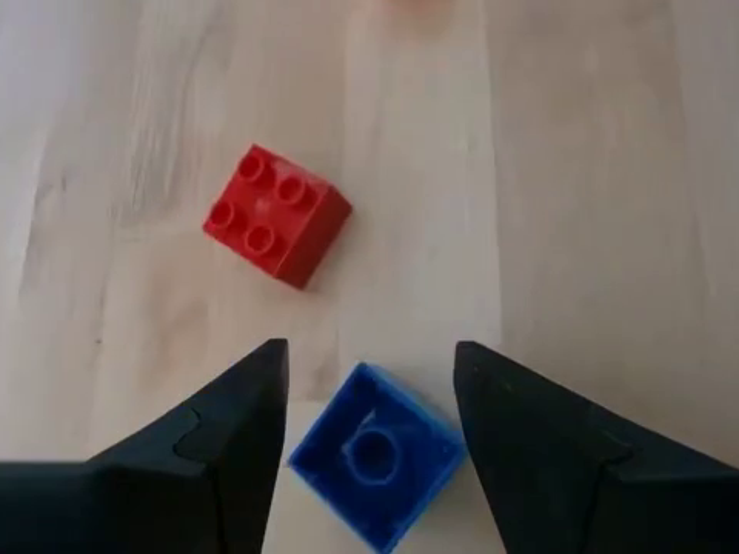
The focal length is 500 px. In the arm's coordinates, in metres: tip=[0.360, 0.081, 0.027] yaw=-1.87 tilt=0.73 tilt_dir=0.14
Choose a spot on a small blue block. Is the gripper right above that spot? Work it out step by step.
Small blue block: at (371, 453)
Where the gripper would land: (396, 378)
Offset right in the picture ≈ -0.007 m
Offset up in the picture ≈ -0.018 m
Picture right, in the arm's axes = (cos(yaw), sin(yaw)) = (cos(-1.87), sin(-1.87)) = (-0.295, -0.956)
Picture up, in the arm's axes = (-sin(yaw), cos(yaw)) = (0.956, -0.295)
Move = offset right × picture right + offset up × picture up = -0.007 × (-0.295, -0.956) + (-0.018) × (0.956, -0.295) = (-0.015, 0.012) m
Target = tip + move = (0.360, 0.081) + (-0.015, 0.012) = (0.345, 0.093) m
Length of the move = √((-0.015)² + 0.012²) = 0.019 m
Lined up (within 0.02 m)? 0.019 < 0.02, so yes
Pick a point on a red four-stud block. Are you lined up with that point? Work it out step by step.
Red four-stud block: at (276, 216)
Where the gripper would land: (396, 378)
Offset right in the picture ≈ -0.031 m
Offset up in the picture ≈ 0.047 m
Picture right, in the arm's axes = (cos(yaw), sin(yaw)) = (cos(-1.87), sin(-1.87)) = (-0.295, -0.956)
Picture up, in the arm's axes = (-sin(yaw), cos(yaw)) = (0.956, -0.295)
Move = offset right × picture right + offset up × picture up = -0.031 × (-0.295, -0.956) + 0.047 × (0.956, -0.295) = (0.054, 0.016) m
Target = tip + move = (0.360, 0.081) + (0.054, 0.016) = (0.414, 0.097) m
Length of the move = √(0.054² + 0.016²) = 0.056 m
Lined up (within 0.02 m)? 0.056 ≥ 0.02, so no
